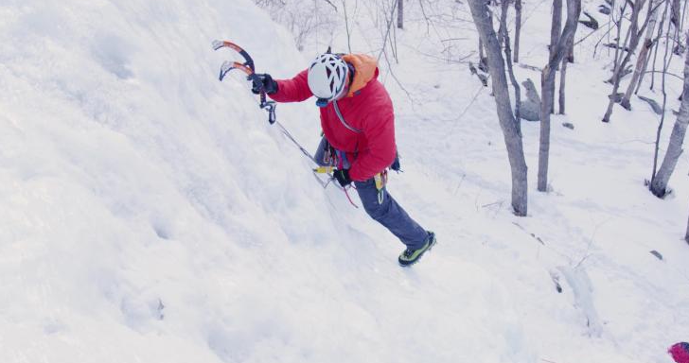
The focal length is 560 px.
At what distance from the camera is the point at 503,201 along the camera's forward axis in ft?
33.3

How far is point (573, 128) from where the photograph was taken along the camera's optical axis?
14.3 meters

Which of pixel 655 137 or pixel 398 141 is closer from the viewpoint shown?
pixel 398 141

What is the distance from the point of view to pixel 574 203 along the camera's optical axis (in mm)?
10879

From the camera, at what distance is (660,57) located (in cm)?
2091

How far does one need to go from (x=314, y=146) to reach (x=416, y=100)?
811cm

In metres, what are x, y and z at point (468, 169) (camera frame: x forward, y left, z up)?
(12.17, -2.75, 0.26)

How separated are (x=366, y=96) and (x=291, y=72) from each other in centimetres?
360

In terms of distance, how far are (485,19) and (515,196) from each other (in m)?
3.49

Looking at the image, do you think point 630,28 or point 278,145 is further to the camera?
point 630,28

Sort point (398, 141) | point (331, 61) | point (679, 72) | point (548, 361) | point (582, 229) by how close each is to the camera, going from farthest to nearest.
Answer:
point (679, 72), point (398, 141), point (582, 229), point (548, 361), point (331, 61)

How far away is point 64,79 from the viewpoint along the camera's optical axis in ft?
8.75

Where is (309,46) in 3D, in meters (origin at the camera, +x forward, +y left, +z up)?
(13.97, 0.83, 3.33)

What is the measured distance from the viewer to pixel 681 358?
7142 millimetres

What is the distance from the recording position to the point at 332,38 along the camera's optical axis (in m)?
14.7

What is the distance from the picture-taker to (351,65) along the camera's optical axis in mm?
3765

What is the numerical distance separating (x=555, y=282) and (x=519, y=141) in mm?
2861

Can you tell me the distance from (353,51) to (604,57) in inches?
387

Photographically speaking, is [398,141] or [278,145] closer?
[278,145]

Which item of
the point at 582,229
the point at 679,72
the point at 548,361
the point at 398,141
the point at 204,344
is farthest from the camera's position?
the point at 679,72

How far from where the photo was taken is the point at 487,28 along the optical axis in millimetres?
7600

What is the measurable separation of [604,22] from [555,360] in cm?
1944

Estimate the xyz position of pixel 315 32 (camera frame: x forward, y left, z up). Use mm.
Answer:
(14686, 728, 3879)
